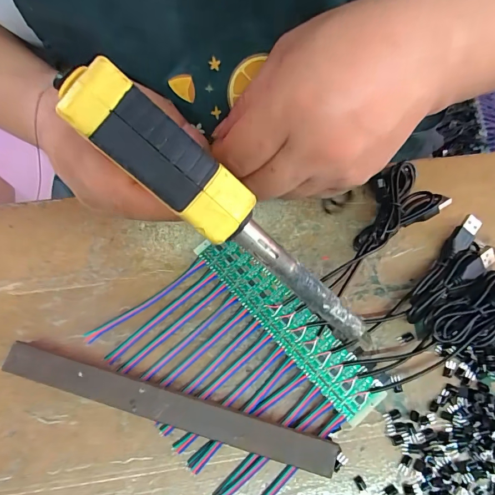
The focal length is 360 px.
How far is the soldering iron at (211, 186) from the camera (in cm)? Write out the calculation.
Edges: (69, 73), (369, 347)
Actual size across the line of sight ~ 18.6 cm
Size in pixels = sqrt((369 - 69)**2 + (347 - 73)**2) = 406 px
Depth = focal length * actual size / size in pixels = 360 * 18.6 / 406 = 16.5 cm
